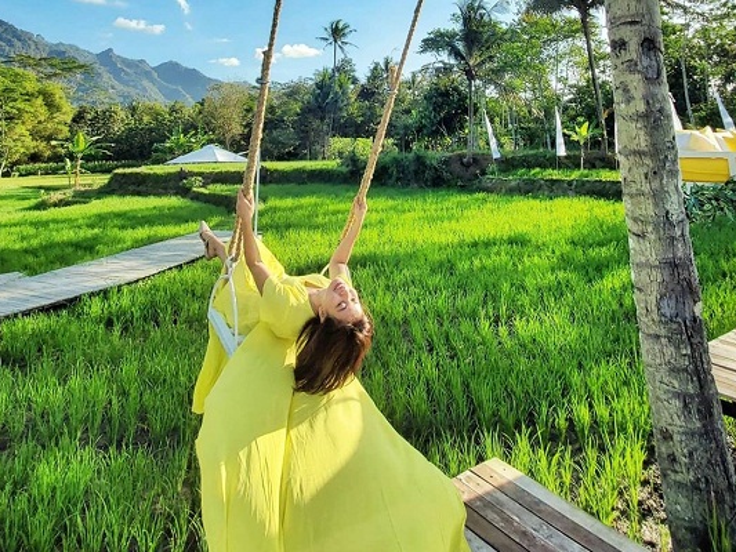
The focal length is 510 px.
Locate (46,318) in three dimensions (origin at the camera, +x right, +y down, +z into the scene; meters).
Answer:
(-2.58, 0.34, 4.05)

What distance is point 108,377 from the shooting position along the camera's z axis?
9.73 feet

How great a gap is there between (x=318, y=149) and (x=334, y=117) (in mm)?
2553

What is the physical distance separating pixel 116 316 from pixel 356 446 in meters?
3.66

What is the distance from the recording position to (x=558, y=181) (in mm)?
11847

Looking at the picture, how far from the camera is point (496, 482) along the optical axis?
5.56ft

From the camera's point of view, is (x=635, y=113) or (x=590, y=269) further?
(x=590, y=269)

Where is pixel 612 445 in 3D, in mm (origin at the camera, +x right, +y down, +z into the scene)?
(1011, 701, 2163)

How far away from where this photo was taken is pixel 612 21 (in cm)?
137

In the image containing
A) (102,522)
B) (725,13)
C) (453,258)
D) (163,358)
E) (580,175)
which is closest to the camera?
(102,522)

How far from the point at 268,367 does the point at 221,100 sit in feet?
133

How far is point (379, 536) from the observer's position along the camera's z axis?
3.47ft

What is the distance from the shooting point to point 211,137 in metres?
34.0

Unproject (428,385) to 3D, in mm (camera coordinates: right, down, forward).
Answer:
(323, 586, 2758)

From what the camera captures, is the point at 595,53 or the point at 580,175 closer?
the point at 580,175

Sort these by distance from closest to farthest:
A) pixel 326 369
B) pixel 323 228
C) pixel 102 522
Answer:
pixel 326 369, pixel 102 522, pixel 323 228

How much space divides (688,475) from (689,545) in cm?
22

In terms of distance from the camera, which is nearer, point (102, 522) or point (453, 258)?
point (102, 522)

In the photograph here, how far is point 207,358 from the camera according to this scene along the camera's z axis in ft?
5.35

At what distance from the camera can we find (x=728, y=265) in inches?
181

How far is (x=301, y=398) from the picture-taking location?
118 cm

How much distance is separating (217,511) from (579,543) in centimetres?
98

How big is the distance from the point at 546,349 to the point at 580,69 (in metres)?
26.7
